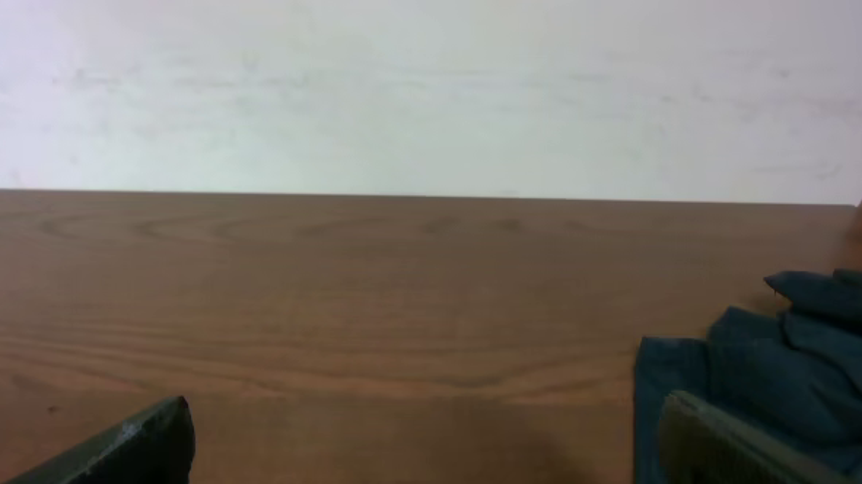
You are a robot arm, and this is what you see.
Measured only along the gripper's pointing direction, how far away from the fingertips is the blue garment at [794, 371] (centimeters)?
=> 16.8
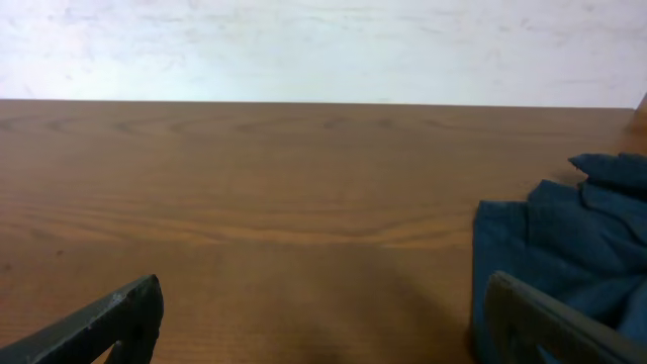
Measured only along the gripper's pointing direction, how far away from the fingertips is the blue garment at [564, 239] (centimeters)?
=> 16.9
